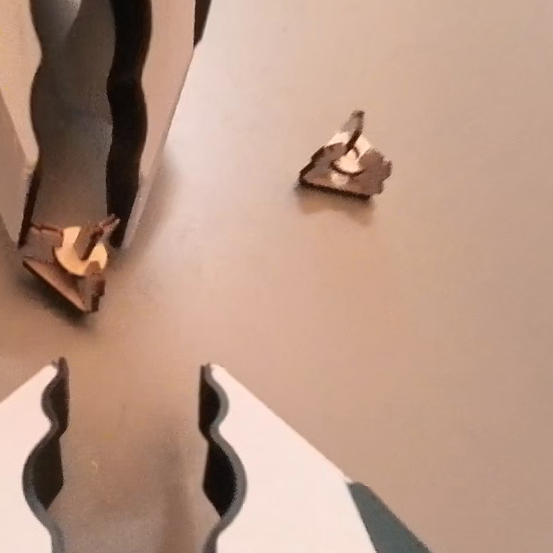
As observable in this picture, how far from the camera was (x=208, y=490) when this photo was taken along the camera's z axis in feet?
0.349

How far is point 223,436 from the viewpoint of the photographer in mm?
100

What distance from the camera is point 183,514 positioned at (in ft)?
0.521

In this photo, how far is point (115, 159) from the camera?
0.602 ft

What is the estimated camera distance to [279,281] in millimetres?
212

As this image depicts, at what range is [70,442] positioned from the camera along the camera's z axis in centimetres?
15.7

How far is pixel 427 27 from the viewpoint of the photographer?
0.969 feet
